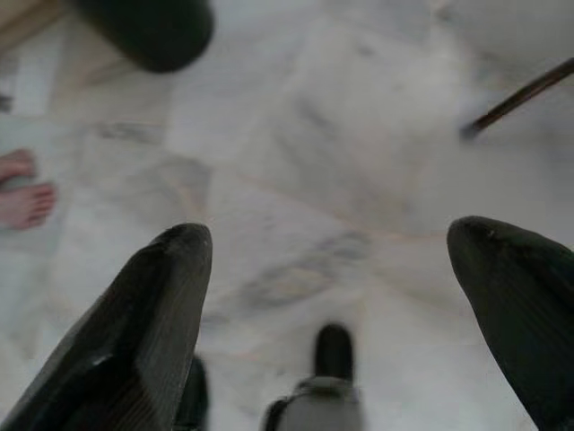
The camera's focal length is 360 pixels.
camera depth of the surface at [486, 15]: 78.7 centimeters
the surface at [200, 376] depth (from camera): 65.9 centimeters
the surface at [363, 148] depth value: 73.3 centimeters
